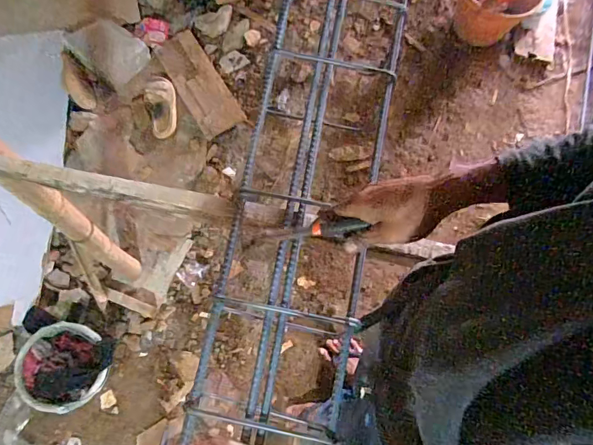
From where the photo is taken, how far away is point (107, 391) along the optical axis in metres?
1.308

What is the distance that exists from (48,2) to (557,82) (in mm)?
2032

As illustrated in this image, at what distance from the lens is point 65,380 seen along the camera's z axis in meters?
1.154

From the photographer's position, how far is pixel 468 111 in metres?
1.543

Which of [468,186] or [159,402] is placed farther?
[159,402]

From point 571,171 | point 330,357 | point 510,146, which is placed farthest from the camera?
point 510,146

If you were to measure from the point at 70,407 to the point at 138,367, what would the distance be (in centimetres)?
23.5

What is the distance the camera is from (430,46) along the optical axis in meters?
1.630

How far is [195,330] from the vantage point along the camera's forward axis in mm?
1354

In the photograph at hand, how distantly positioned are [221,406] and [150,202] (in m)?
0.866

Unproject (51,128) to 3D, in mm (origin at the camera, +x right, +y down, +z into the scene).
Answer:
(-1066, -407, 1831)

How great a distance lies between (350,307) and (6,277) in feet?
3.738

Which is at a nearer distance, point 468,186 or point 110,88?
point 468,186

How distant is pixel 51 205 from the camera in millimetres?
878

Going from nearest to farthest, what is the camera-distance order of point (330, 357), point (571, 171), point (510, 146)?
point (571, 171) < point (330, 357) < point (510, 146)

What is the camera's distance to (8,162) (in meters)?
0.619

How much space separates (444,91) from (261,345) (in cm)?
115.6

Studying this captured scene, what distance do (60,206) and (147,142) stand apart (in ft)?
2.304

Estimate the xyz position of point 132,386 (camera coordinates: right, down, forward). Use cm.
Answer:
(-52.1, 52.0, 131.5)

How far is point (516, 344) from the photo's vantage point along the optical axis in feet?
1.424

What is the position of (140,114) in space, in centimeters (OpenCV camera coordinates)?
(-57.2, -39.1, 156.2)

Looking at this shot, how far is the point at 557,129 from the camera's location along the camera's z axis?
1572 millimetres
